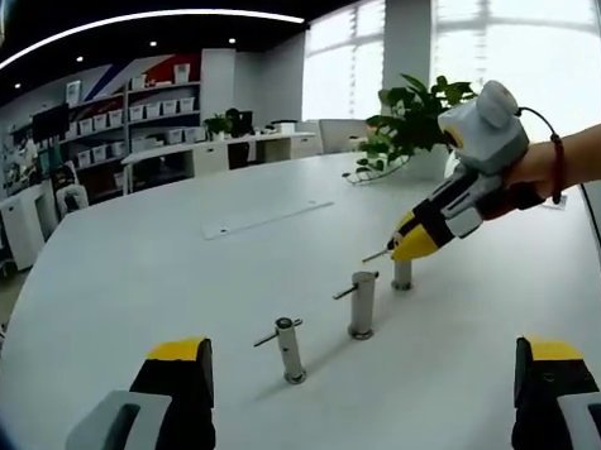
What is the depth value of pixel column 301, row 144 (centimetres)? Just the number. 343
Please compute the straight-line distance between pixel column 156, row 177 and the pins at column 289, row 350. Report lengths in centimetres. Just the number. 427
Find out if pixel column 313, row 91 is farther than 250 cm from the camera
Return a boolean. true
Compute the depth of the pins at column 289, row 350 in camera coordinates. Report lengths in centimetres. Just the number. 18
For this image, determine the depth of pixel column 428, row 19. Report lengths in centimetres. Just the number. 204
